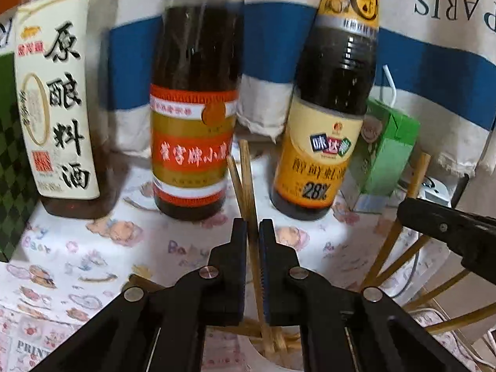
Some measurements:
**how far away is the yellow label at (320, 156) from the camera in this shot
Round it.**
17 cm.

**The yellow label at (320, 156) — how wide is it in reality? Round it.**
6 cm.

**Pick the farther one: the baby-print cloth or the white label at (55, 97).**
The baby-print cloth.

